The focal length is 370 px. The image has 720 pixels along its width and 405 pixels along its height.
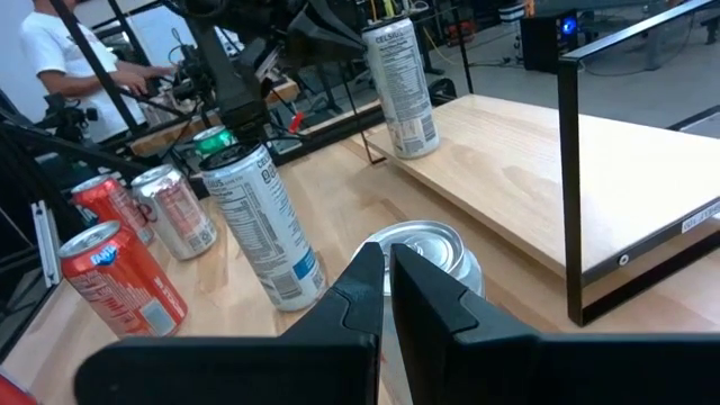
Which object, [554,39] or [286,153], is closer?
[286,153]

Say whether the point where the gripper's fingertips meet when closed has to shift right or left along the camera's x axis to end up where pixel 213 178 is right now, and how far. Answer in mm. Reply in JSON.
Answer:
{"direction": "left", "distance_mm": 127}

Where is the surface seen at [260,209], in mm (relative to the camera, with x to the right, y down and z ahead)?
(-81, 7, 297)

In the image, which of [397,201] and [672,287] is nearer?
[672,287]

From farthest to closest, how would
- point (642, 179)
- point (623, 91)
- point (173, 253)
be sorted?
point (623, 91)
point (173, 253)
point (642, 179)

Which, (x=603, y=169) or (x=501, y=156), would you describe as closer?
(x=603, y=169)

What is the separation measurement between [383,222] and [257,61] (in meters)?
0.208

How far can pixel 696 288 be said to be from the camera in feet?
0.744

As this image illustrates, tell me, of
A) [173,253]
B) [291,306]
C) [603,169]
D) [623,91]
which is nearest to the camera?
[603,169]

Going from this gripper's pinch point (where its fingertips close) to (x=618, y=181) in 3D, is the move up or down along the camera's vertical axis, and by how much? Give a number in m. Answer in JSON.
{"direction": "up", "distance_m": 0.033}

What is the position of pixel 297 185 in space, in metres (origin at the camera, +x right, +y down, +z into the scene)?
(-0.093, -0.025, 0.542)

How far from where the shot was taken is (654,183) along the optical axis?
257mm

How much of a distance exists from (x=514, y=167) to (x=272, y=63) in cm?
26.4

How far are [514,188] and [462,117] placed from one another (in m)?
0.219

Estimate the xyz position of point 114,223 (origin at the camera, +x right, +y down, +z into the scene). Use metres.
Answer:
(-0.251, 0.022, 0.369)

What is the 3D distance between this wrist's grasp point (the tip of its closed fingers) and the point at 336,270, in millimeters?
241

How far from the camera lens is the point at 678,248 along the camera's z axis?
0.818ft

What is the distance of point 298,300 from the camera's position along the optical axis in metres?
0.339

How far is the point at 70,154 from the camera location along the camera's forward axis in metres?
0.668

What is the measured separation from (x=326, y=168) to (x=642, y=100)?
222.2 cm

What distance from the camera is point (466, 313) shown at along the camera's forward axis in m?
0.064

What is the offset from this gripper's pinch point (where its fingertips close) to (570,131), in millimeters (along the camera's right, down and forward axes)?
(95, -54, 72)

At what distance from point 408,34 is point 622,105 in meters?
2.190

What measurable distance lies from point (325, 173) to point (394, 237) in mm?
398

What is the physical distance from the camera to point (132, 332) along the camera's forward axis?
0.356 metres

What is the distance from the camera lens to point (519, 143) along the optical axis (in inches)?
15.65

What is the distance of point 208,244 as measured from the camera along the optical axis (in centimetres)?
54.6
